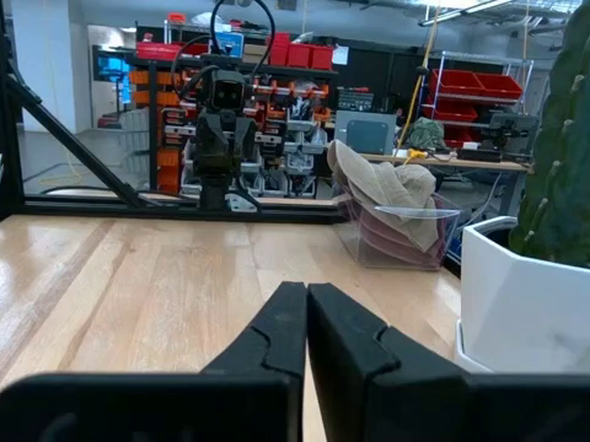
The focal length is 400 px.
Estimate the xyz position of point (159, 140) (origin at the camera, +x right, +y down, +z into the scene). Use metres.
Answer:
(-0.925, -0.546, 2.660)

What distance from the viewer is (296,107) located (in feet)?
7.660

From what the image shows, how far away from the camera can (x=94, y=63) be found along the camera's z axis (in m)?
3.954

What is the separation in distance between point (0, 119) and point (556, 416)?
0.779 meters

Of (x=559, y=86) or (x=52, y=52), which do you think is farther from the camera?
(x=52, y=52)

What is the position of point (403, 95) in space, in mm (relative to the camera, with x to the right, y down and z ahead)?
(1055, -1231, 4001)

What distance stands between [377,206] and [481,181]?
3.285 meters

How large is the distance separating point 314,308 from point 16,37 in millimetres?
5004

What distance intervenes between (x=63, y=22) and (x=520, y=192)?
4368 mm

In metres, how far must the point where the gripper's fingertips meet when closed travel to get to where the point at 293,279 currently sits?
0.432

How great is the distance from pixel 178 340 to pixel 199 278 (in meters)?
0.138

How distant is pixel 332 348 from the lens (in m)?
0.078

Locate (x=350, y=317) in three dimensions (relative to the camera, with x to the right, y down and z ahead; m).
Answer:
(0.011, 0.019, 0.080)

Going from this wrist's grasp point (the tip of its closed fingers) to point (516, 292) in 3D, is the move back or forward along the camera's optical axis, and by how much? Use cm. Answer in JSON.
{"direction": "forward", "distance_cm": 21.1}

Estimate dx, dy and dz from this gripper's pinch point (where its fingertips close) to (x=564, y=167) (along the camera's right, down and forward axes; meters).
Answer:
(0.203, -0.061, 0.210)

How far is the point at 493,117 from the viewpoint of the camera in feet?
11.136

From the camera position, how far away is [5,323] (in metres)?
0.368

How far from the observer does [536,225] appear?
338 millimetres

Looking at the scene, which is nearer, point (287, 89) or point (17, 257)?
point (17, 257)

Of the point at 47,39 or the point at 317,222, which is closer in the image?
the point at 317,222

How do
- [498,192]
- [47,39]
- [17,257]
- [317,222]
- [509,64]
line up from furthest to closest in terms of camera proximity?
[509,64]
[47,39]
[498,192]
[317,222]
[17,257]

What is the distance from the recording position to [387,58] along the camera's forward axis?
391.6 cm

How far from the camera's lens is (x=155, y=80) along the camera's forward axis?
2521mm

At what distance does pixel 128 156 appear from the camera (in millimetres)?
2758

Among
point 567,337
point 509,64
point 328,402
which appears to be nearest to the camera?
point 328,402

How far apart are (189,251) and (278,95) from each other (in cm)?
189.2

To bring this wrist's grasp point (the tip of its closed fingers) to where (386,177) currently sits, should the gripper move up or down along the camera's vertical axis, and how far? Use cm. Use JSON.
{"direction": "up", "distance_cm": 8.4}
